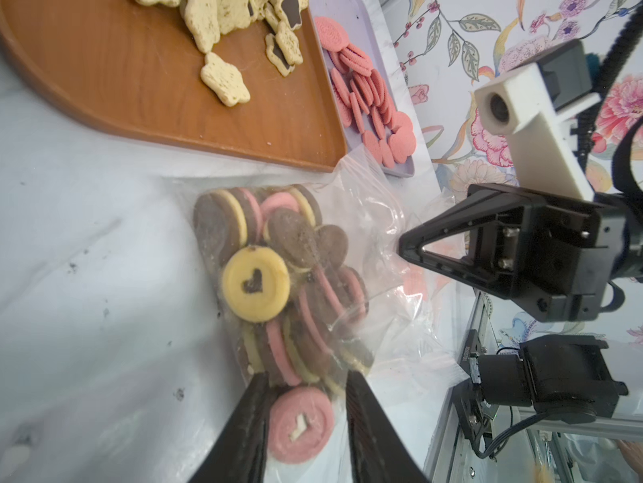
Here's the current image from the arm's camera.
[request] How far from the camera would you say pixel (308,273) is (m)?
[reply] 0.122 m.
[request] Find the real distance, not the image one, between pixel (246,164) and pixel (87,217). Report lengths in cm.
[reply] 8.8 cm.
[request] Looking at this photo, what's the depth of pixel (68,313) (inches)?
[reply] 3.4 in.
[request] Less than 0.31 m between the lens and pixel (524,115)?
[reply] Yes.
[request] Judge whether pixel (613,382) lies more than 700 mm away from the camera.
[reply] No.
